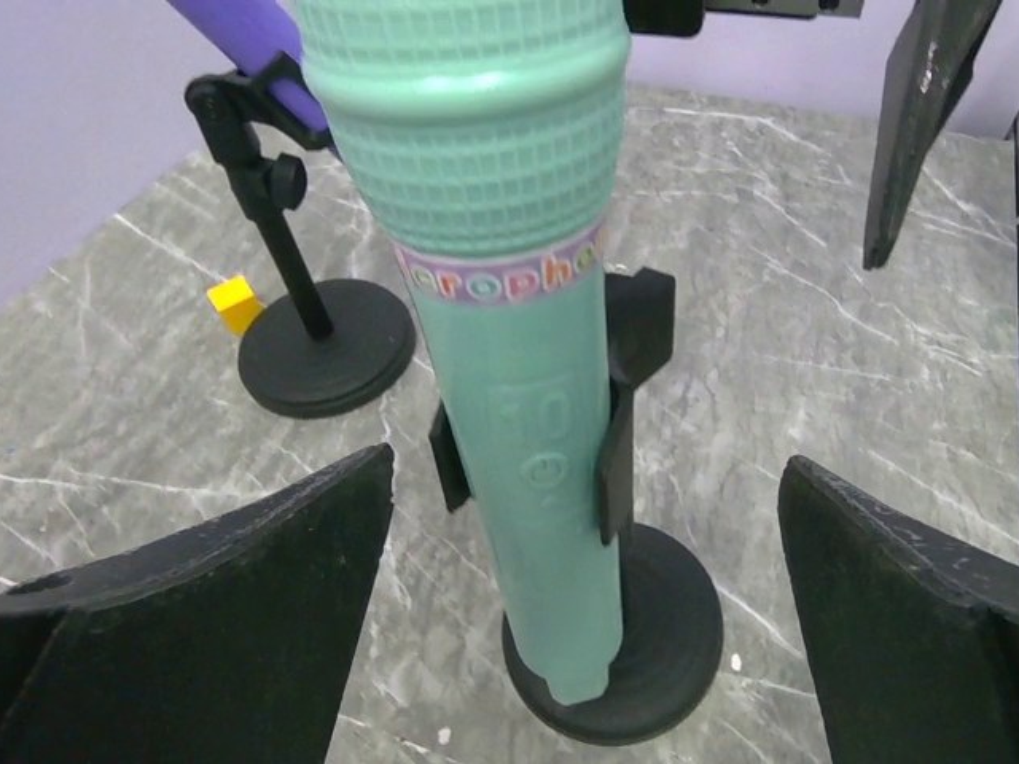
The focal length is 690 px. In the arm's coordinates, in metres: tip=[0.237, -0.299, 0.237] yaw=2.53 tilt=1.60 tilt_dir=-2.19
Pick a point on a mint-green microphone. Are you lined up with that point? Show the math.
Mint-green microphone: at (467, 88)
Spot straight below the gripper: (584, 466)
Gap right in the picture ≈ -0.006 m
Gap up in the picture ≈ -0.003 m
Picture right, in the arm's axes = (cos(yaw), sin(yaw)) = (cos(2.53), sin(2.53)) = (-0.819, 0.574)
Picture up, in the arm's axes = (-sin(yaw), cos(yaw)) = (-0.574, -0.819)
Move = gap right × picture right + gap up × picture up = -0.006 × (-0.819, 0.574) + (-0.003) × (-0.574, -0.819) = (0.007, -0.001) m
New position = tip + move = (0.237, -0.299) + (0.007, -0.001) = (0.244, -0.300) m
Length of the move = √(0.007² + (-0.001)²) = 0.007 m
Lined up (within 0.02 m)? 0.007 < 0.02, so yes
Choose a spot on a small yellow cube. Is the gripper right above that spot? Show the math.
Small yellow cube: at (236, 303)
Spot straight below the gripper: (584, 466)
Gap right in the picture ≈ -0.260 m
Gap up in the picture ≈ 0.261 m
Picture right, in the arm's axes = (cos(yaw), sin(yaw)) = (cos(2.53), sin(2.53)) = (-0.819, 0.574)
Picture up, in the arm's axes = (-sin(yaw), cos(yaw)) = (-0.574, -0.819)
Move = gap right × picture right + gap up × picture up = -0.260 × (-0.819, 0.574) + 0.261 × (-0.574, -0.819) = (0.063, -0.363) m
New position = tip + move = (0.237, -0.299) + (0.063, -0.363) = (0.300, -0.662) m
Length of the move = √(0.063² + (-0.363)²) = 0.368 m
Lined up (within 0.02 m)? 0.368 ≥ 0.02, so no
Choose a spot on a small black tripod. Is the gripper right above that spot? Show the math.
Small black tripod: at (325, 346)
Spot straight below the gripper: (584, 466)
Gap right in the picture ≈ -0.192 m
Gap up in the picture ≈ 0.227 m
Picture right, in the arm's axes = (cos(yaw), sin(yaw)) = (cos(2.53), sin(2.53)) = (-0.819, 0.574)
Picture up, in the arm's axes = (-sin(yaw), cos(yaw)) = (-0.574, -0.819)
Move = gap right × picture right + gap up × picture up = -0.192 × (-0.819, 0.574) + 0.227 × (-0.574, -0.819) = (0.027, -0.296) m
New position = tip + move = (0.237, -0.299) + (0.027, -0.296) = (0.264, -0.595) m
Length of the move = √(0.027² + (-0.296)²) = 0.297 m
Lined up (within 0.02 m)? 0.297 ≥ 0.02, so no
